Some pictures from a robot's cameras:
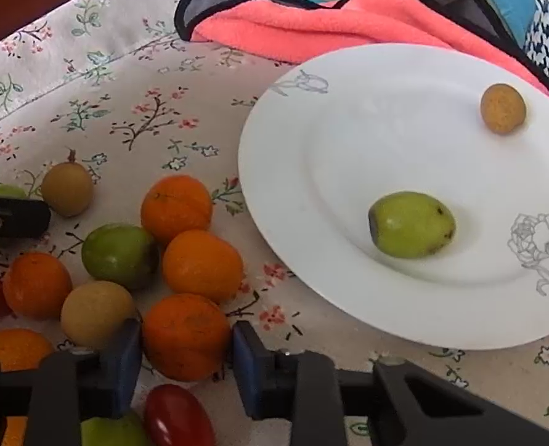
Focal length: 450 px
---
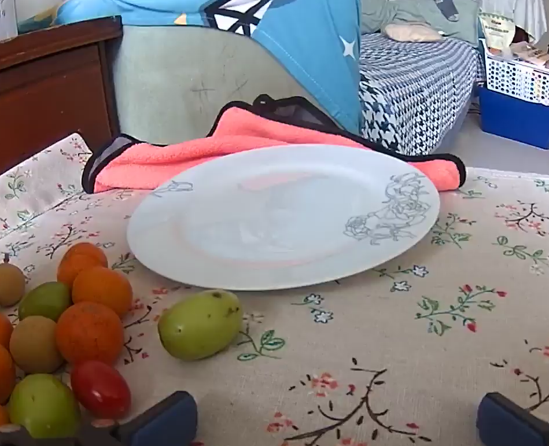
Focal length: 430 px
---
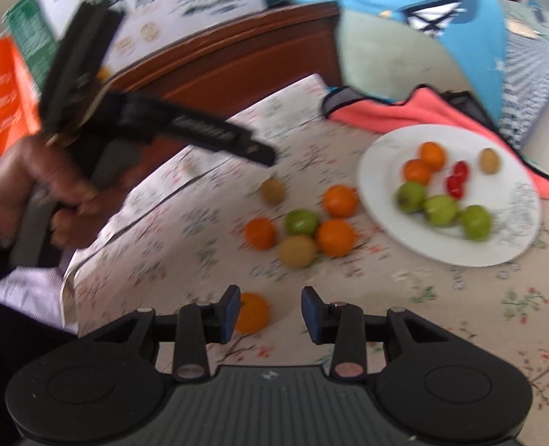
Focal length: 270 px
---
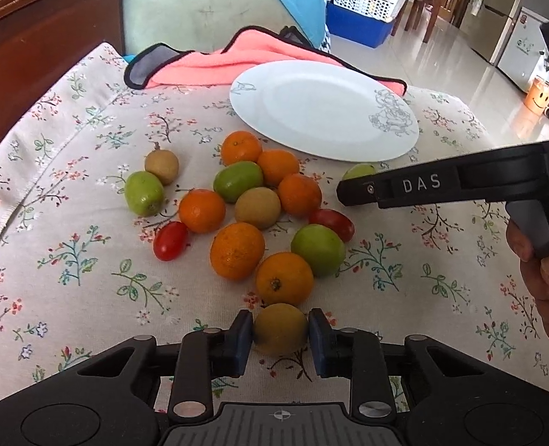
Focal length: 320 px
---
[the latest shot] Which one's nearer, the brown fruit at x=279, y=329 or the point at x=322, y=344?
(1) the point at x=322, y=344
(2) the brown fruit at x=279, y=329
(1)
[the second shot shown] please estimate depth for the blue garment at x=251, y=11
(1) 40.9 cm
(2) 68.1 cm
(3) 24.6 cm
(1)
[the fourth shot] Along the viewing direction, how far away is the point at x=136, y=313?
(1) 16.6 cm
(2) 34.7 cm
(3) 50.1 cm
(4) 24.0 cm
(1)
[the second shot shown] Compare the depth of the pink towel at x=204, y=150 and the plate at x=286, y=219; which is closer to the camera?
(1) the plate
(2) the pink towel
(1)
